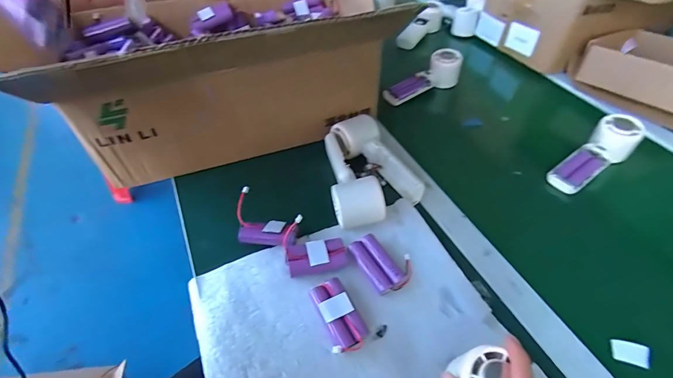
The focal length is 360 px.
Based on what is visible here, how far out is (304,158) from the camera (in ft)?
1.811

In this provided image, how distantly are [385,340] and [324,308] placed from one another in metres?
0.069

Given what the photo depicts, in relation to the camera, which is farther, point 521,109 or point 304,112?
point 521,109

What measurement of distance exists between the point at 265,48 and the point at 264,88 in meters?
0.058

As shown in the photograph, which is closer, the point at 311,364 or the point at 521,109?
the point at 311,364

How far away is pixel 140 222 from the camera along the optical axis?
142.7cm

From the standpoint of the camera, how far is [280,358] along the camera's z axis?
0.340m

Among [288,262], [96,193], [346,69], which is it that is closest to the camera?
[288,262]

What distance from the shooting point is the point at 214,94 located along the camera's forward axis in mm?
434

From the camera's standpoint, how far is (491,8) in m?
0.784

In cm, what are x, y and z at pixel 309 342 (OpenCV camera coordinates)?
(-2.6, 15.0, 34.8)

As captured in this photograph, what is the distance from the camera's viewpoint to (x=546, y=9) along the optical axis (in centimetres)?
68.6

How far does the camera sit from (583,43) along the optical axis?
682mm

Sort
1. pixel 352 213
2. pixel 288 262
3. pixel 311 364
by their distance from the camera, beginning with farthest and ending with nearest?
pixel 352 213 → pixel 288 262 → pixel 311 364

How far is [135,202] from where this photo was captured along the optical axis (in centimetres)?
142.2

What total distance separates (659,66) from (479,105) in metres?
0.327

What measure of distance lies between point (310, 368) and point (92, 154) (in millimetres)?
363

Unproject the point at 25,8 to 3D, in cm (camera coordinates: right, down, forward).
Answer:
(-13.8, -8.0, 15.8)

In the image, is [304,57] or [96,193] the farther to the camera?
[96,193]

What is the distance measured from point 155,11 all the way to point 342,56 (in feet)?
1.082

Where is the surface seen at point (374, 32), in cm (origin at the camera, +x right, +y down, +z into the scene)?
(4.6, -18.7, 42.7)

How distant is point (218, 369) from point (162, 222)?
1.247m

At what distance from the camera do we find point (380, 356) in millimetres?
343
